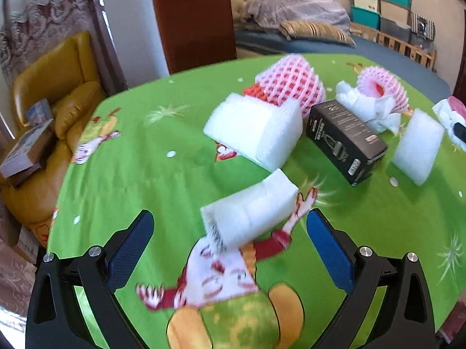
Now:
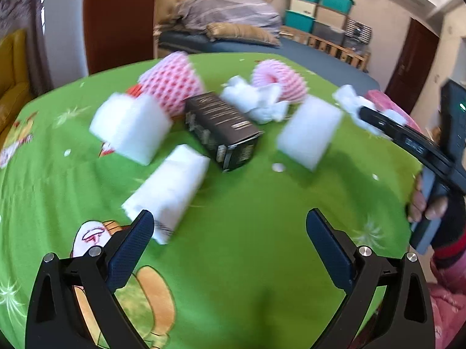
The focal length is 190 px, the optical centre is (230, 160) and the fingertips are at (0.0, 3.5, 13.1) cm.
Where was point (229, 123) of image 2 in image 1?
[362, 135]
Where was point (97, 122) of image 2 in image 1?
[214, 124]
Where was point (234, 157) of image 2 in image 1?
[366, 171]
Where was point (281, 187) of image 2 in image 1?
[398, 203]
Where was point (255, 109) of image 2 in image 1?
[372, 120]
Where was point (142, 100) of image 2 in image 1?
[289, 106]
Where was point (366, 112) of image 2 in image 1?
[460, 129]
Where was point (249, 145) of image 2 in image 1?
[378, 160]
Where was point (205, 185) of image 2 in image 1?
[336, 199]
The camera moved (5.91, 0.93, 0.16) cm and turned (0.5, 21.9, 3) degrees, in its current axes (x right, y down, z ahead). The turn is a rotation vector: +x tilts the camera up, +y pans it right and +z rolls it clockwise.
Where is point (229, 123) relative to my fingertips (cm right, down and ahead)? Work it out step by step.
Same point in image 1: (362, 135)
Lens distortion: too large to triangulate
Estimated depth ~ 17.8 cm
Right of the camera = (x - centre x) * depth / focal length = (229 - 230) * 17.8 / 190 = -0.1 cm
Down from the camera = (y - centre y) * depth / focal length = (123 - 160) * 17.8 / 190 = -3.5 cm
From the fingertips = (right, down, depth) - fingertips = (-0.1, -3.5, 17.8) - (0.0, 3.5, 13.1) = (-0.1, -7.0, 4.7) cm
Between the fingers? no
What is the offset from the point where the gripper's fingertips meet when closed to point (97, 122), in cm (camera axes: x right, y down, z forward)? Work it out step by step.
Same point in image 1: (214, 124)
Lens distortion: too large to triangulate
Estimated depth ~ 16.2 cm
Right of the camera ~ -14.1 cm
Down from the camera ~ -4.0 cm
From the fingertips = (right, down, depth) - fingertips = (-14.1, -4.0, 16.2) - (0.0, 3.5, 13.1) = (-14.1, -7.5, 3.1) cm
Between the fingers? no
